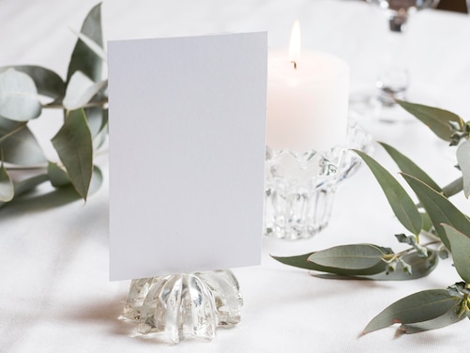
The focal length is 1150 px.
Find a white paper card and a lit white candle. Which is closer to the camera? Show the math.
White paper card: pixel (187, 153), depth ≈ 64.6 cm
Lit white candle: pixel (306, 99), depth ≈ 74.5 cm
Compare the depths: 64.6 < 74.5
Closer: white paper card
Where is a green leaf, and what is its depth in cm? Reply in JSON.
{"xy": [388, 274], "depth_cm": 74.5}
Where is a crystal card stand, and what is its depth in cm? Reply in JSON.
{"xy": [184, 304], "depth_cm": 68.0}
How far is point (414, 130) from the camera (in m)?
1.011
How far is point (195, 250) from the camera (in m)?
0.671
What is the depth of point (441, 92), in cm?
111.9
